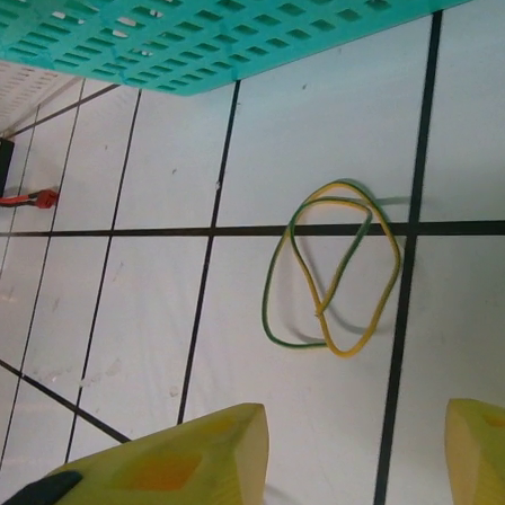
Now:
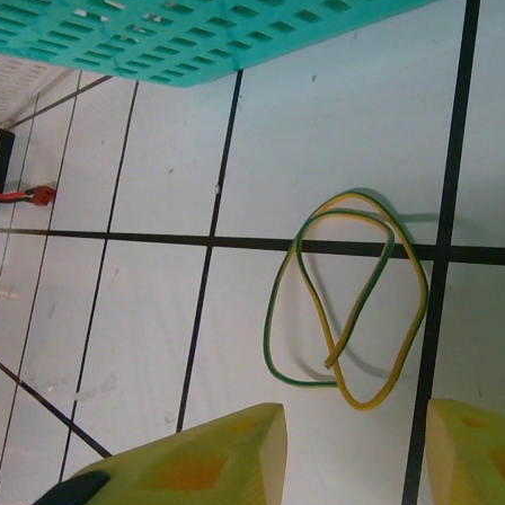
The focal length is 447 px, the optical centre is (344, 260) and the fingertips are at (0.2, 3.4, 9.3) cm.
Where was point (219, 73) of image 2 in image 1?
[219, 83]
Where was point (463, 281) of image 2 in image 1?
[430, 250]
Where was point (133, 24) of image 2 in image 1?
[150, 39]
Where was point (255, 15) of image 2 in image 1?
[254, 32]
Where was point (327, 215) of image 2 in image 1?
[317, 203]
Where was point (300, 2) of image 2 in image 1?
[293, 23]
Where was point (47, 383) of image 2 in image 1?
[51, 374]
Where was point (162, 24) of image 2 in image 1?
[173, 39]
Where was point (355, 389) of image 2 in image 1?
[338, 342]
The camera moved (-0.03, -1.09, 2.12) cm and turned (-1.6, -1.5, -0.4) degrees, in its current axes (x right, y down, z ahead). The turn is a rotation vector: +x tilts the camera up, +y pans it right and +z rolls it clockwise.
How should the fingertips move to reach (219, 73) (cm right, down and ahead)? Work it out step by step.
Match in image 1: (219, 83)
Lens distortion: small, but the parallax is too slight for a reliable depth
Depth by eye ≈ 17.5 cm
Right of the camera = (x - centre x) * depth / focal length = (219 - 344) * 17.5 / 447 = -4.9 cm
Down from the camera = (y - centre y) * depth / focal length = (73 - 260) * 17.5 / 447 = -7.3 cm
From the fingertips = (right, down, depth) - fingertips = (-4.9, -7.3, 17.5) - (0.2, 3.4, 9.3) = (-5.1, -10.7, 8.2) cm
Between the fingers? no
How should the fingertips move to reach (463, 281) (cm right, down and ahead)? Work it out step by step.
Match in image 1: (430, 250)
Lens distortion: small
Without the rotation = (430, 250) rotated by (1.6, 1.5, 0.4) degrees = (442, 238)
Disparity in y = 238 - 281 = -43 px
Pixels from centre = 238 - 260 = -22 px
Depth = (focal length * move down - pixels from centre * move ahead) / disparity = (447 * (-1.09) - (-22) * 2.12) / (-43) = (-487.23 - (-46.64)) / (-43) = -440.59 / (-43) = 10.2 cm
Right of the camera = (x - centre x) * depth / focal length = (463 - 344) * 10.2 / 447 = 2.7 cm
Down from the camera = (y - centre y) * depth / focal length = (281 - 260) * 10.2 / 447 = 0.5 cm
From the fingertips = (right, down, depth) - fingertips = (2.7, 0.5, 10.2) - (0.2, 3.4, 9.3) = (2.5, -2.9, 0.9) cm
Between the fingers? no
